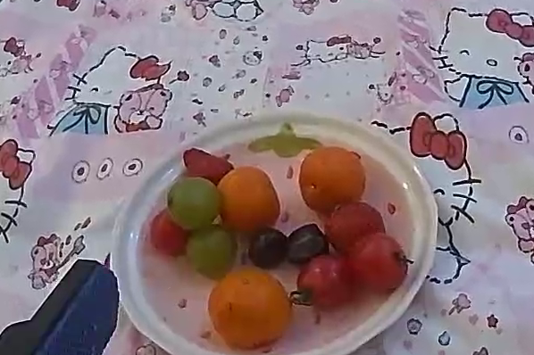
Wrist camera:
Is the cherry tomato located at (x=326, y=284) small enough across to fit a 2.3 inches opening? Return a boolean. True
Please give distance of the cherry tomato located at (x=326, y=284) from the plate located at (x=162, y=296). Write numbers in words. Four inches.
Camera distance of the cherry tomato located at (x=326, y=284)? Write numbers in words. Twelve inches.
